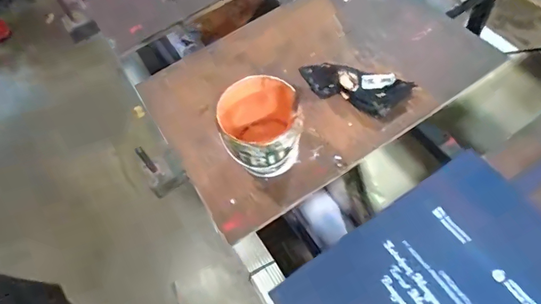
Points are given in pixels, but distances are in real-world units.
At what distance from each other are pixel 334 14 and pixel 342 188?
24.35 inches

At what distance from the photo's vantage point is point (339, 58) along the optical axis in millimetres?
808

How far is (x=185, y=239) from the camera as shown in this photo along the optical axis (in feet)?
4.840

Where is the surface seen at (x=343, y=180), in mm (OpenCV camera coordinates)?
(228, 87, 1287)

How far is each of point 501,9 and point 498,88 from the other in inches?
33.59

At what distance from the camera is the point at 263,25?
0.842 meters

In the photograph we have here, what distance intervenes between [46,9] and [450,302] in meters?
2.261

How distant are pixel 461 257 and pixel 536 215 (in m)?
0.118

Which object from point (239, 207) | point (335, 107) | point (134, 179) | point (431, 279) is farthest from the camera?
point (134, 179)

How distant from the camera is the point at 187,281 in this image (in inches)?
57.05

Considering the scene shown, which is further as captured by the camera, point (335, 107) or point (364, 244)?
point (335, 107)

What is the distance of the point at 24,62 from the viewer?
6.981 feet

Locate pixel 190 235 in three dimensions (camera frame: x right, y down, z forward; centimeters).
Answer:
(-28.8, 29.5, 147.1)

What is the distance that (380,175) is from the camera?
1254 millimetres

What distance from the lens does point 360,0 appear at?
33.69 inches

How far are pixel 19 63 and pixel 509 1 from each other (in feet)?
8.428

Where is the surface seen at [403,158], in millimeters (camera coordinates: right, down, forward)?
(394, 17, 1221)

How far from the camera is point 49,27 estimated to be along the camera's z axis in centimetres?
198.9

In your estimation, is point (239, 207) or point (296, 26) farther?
point (296, 26)

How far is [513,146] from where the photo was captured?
28.00 inches

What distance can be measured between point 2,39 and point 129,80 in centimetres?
75.2

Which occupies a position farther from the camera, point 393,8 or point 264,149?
point 393,8

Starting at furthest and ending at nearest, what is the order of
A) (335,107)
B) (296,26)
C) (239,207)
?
(296,26)
(335,107)
(239,207)
